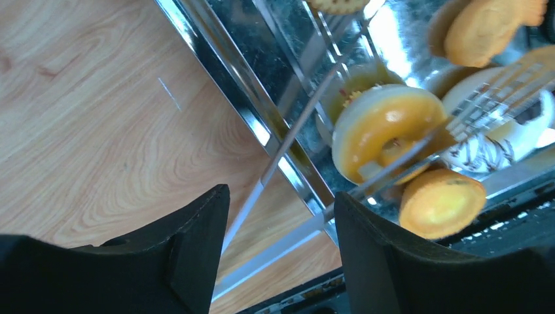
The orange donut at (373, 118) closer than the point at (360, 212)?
no
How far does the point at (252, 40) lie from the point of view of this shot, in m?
~0.157 m
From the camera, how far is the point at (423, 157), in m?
~0.160 m
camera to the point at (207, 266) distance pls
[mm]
~108 mm
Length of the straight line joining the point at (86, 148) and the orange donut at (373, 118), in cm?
~18.0 cm
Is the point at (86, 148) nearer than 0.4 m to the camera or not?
yes
